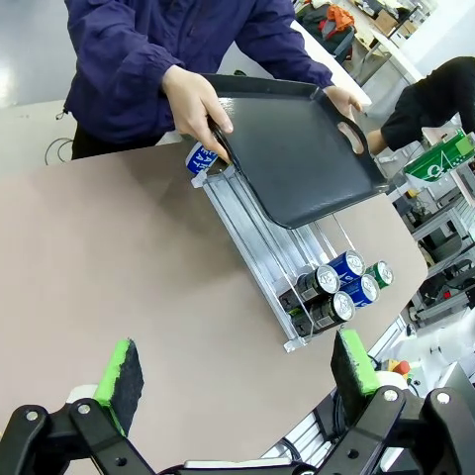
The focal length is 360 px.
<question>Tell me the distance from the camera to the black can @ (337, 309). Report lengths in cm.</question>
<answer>Relative to the camera, the black can @ (337, 309) sits at a depth of 55.7 centimetres.</answer>
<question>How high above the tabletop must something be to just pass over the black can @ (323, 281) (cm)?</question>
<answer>The top of the black can @ (323, 281) is 12.9 centimetres above the tabletop.</answer>
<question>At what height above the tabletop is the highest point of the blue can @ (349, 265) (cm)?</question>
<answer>Measured up from the tabletop, the highest point of the blue can @ (349, 265) is at 14.7 centimetres.</answer>
